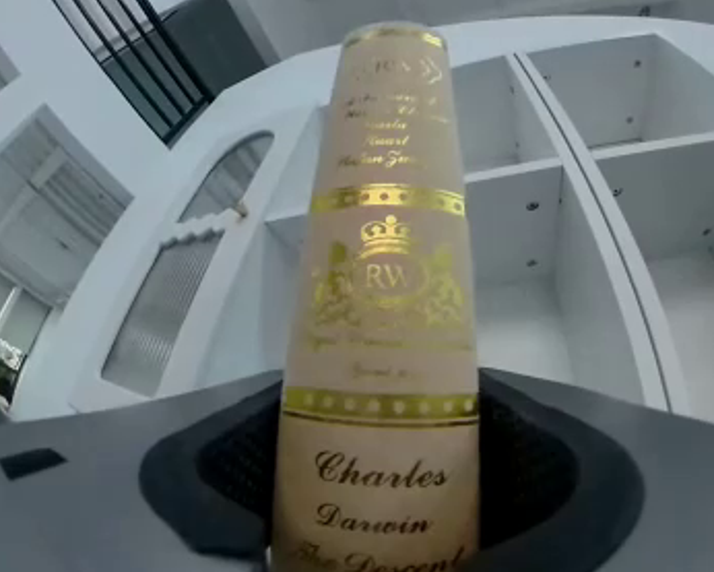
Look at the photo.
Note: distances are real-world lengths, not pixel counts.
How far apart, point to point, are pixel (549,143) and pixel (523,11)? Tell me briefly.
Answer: approx 4.350 metres
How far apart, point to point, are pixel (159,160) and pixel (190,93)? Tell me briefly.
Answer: approx 0.933 metres
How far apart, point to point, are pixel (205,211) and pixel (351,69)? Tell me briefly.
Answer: approx 0.499 metres
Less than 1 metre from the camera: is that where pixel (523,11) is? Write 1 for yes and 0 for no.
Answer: 0
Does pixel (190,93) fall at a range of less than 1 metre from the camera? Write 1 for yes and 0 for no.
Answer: 0
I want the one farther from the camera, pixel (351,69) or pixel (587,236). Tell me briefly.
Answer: Pixel (587,236) is the more distant one.
